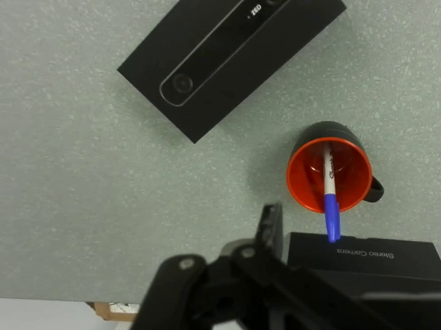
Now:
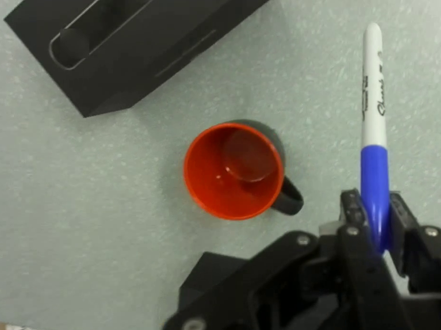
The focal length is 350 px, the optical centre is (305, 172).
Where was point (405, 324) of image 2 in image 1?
on the gripper
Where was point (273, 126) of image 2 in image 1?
[345, 123]
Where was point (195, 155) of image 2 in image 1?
[292, 165]
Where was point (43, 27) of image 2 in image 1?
[153, 73]
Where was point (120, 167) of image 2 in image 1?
[211, 172]
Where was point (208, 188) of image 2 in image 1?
[301, 188]
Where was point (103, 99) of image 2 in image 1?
[210, 128]
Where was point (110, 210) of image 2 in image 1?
[205, 207]
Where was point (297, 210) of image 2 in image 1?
[379, 197]
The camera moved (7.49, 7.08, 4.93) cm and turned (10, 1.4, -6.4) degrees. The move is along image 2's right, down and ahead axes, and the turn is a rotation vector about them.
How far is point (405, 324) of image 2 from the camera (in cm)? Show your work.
Same point in image 1: it moves with the camera, so can't triangulate
Depth ≈ 7.5 cm
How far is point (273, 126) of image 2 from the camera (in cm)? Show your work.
Same point in image 1: (345, 123)
Lens distortion: small
Corrected for the turn = (345, 123) rotated by (-10, -1.4, 6.4) degrees = (338, 189)
Parallax in x = 338 - 273 = 65 px
Pixels from centre = 338 - 305 = 33 px
Depth = (focal length · move right - pixels from centre · move ahead) / parallax = (350 · 7.49 - 33 · 4.93) / 65 = (2621.5 - 162.69) / 65 = 2458.81 / 65 = 37.8 cm
